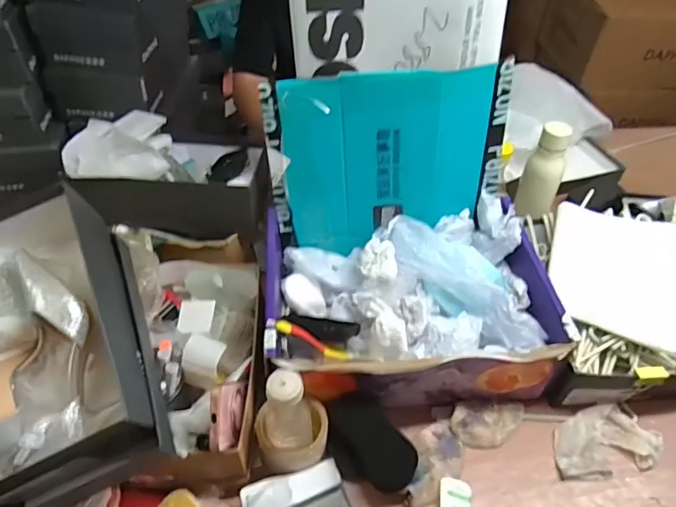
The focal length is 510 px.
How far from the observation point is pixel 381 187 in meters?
0.795

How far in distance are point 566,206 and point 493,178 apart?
0.198 m

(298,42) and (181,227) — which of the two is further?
(181,227)

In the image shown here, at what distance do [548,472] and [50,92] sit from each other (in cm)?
98.0

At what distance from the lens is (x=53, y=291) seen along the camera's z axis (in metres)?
0.542

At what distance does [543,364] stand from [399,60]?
1.475ft

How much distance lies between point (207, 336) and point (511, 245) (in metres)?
0.467

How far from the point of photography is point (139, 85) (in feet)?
2.765

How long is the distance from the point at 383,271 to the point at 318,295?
106mm

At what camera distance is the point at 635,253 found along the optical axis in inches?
33.67

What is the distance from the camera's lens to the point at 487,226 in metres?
0.809

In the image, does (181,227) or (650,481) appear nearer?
(650,481)

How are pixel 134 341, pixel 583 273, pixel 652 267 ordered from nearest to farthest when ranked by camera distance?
pixel 134 341
pixel 652 267
pixel 583 273

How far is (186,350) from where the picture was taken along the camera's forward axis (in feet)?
2.246

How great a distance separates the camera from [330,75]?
69.9 cm

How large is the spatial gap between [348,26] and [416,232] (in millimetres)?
317

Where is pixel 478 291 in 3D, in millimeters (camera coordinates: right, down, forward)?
(198, 54, 720)

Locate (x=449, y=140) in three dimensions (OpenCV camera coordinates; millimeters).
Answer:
(166, -168, 755)

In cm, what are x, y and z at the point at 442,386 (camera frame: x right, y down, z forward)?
(14.0, 17.8, 68.3)

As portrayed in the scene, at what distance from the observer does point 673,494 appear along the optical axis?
0.676 m

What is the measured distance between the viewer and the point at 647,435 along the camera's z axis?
708 millimetres

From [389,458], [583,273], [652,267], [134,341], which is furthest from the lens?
[583,273]

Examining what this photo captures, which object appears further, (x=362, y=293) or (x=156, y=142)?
(x=156, y=142)
